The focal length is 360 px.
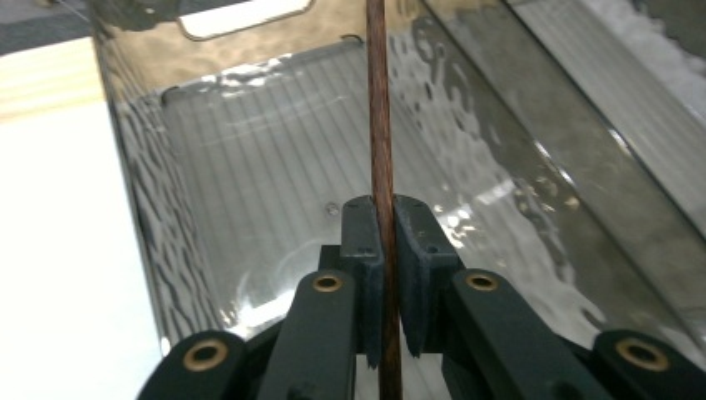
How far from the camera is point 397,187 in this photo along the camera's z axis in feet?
0.707

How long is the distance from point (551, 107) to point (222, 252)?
0.220 m

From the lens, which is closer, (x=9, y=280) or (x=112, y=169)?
(x=9, y=280)

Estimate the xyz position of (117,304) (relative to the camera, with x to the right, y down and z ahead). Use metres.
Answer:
(-0.119, 0.052, 0.180)

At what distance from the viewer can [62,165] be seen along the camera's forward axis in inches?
8.39

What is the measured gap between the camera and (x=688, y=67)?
0.243m

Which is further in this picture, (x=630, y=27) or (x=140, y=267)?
(x=630, y=27)

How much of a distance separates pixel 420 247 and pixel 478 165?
15.5 centimetres

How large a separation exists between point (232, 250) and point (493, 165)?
160mm

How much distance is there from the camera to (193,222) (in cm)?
20.1

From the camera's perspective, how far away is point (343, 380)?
48 millimetres

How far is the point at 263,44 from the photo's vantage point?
249 mm

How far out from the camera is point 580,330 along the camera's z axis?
0.609 feet

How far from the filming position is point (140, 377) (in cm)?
16.7

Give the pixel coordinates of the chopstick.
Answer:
(380, 125)

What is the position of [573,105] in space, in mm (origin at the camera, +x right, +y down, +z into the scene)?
(150, -64, 243)

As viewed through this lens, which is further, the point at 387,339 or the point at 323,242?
the point at 323,242

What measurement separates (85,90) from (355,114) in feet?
0.587
